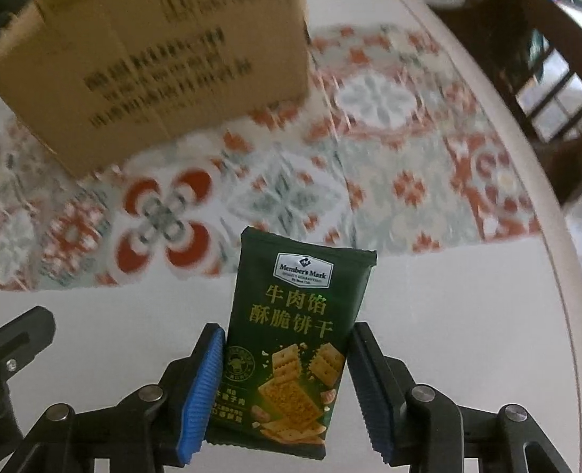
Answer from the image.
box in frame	yes
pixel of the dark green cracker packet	295,339
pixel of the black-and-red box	not in frame
